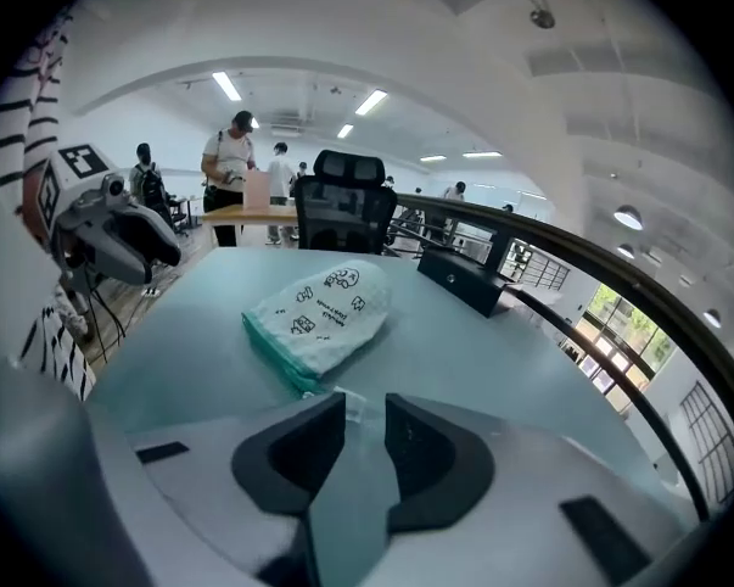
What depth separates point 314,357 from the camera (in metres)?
0.174

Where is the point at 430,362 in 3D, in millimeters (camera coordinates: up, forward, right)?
(-91, 229, 84)

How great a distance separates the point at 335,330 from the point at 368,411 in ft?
0.318

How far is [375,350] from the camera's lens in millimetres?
231

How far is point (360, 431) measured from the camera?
0.138m

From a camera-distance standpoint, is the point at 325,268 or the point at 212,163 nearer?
the point at 325,268

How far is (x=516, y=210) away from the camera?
3.635 meters

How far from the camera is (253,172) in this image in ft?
3.906

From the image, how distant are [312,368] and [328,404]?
0.295 feet

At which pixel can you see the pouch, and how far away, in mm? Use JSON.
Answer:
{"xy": [323, 312], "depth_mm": 225}

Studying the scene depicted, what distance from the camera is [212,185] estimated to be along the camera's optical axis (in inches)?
49.43

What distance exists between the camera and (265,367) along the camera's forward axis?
0.568 feet

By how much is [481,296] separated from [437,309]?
11.7cm

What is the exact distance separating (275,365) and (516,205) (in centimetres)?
556.8

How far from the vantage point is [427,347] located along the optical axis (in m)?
0.254

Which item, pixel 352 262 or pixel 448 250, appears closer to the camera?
pixel 352 262

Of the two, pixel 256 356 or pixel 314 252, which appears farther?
pixel 314 252

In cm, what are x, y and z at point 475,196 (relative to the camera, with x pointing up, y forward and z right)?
(262.2, 427.6, 292.2)
